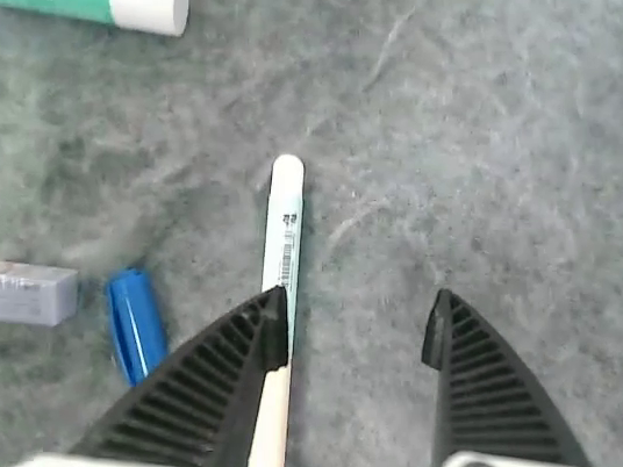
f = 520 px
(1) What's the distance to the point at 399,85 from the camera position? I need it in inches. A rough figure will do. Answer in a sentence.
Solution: I'd say 8 inches.
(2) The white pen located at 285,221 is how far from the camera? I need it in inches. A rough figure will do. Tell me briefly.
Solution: Maybe 8 inches.
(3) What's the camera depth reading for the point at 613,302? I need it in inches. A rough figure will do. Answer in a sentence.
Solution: It's about 8 inches away.
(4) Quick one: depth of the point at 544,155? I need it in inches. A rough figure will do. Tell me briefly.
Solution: 8 inches from the camera.
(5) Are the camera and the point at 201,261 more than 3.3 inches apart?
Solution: yes
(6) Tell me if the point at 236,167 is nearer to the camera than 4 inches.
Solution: no
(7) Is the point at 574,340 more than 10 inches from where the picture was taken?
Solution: no
